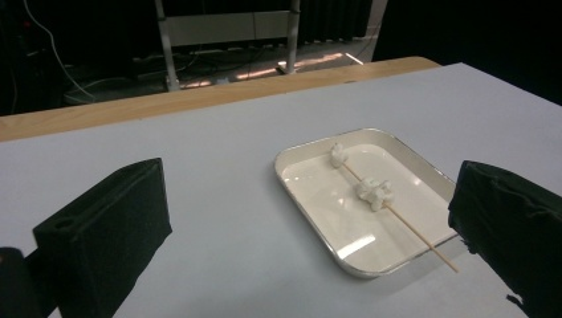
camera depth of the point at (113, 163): 29.3 centimetres
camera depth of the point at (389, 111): 40.9 centimetres
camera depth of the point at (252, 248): 22.9 centimetres
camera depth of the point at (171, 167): 29.4 centimetres
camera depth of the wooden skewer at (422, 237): 23.6 centimetres
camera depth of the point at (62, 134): 32.4 centimetres
